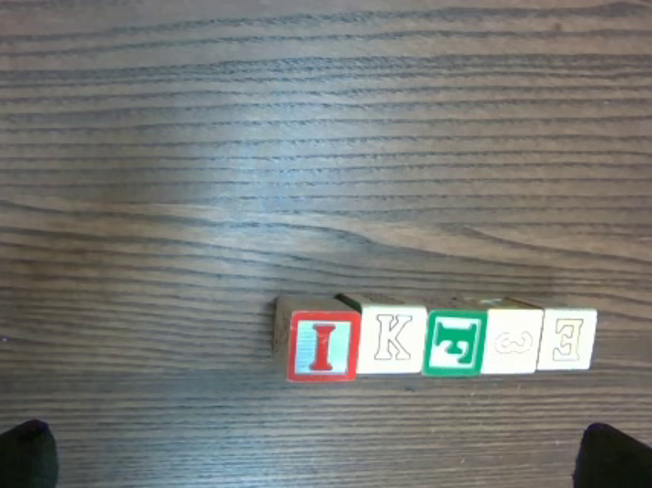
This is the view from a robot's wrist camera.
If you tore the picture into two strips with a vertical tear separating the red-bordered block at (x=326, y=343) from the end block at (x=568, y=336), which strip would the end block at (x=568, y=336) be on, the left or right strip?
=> right
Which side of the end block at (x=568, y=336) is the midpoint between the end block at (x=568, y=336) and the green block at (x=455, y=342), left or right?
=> left
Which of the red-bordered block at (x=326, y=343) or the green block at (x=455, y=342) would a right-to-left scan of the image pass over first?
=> the green block
